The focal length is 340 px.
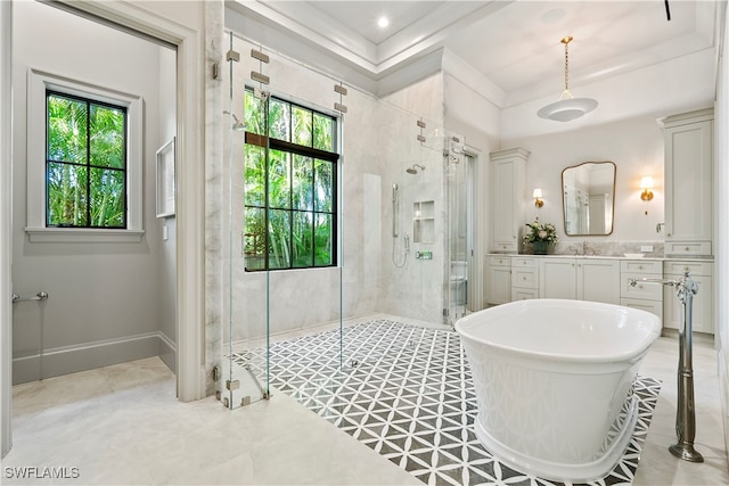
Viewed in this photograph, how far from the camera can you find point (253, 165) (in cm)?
259

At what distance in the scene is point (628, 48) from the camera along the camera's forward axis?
427 centimetres

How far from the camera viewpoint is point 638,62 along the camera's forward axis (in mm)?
4367

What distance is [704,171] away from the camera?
3.54 metres

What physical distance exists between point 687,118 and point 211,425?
5.18m

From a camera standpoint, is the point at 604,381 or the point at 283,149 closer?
the point at 604,381

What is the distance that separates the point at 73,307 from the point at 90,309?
0.11 metres

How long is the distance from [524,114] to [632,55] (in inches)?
55.7

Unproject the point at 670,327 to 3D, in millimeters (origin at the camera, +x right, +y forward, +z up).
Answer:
(3393, 3809, -935)

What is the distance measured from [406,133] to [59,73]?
326 cm

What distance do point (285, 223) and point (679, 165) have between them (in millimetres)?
4217

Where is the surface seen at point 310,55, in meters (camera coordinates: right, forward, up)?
(-0.66, 4.16, 2.28)

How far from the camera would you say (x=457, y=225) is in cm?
438

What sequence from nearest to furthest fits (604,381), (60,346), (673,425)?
(604,381)
(673,425)
(60,346)

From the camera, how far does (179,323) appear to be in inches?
86.6

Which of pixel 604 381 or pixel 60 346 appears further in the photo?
pixel 60 346

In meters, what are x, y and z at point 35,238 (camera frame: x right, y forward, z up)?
(-2.42, 2.52, 0.03)

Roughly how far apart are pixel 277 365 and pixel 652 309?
4100 mm

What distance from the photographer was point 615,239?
4.61m

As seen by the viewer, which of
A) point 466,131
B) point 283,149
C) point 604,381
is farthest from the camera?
point 466,131

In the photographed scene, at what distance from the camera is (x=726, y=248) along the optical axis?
6.50ft

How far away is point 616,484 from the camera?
1.49 m
